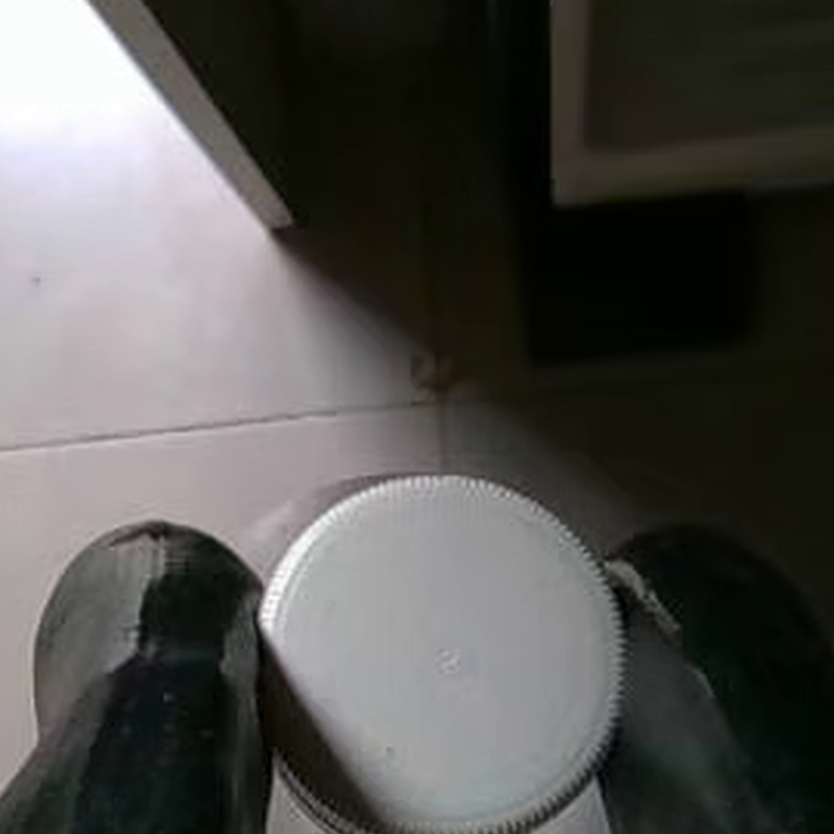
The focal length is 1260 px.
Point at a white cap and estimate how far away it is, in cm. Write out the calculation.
Position in the image: (443, 634)
Opposite edges: (269, 682), (623, 651)
Span in the image = √((623 - 269)² + (682 - 651)²) = 355 px
True span ≈ 2.6 cm
Distance = focal length · true span / span in the image = 1260 · 2.6 / 355 = 9.2 cm
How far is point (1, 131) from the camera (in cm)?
74.1
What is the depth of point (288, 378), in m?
0.703
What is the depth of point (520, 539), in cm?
9.3
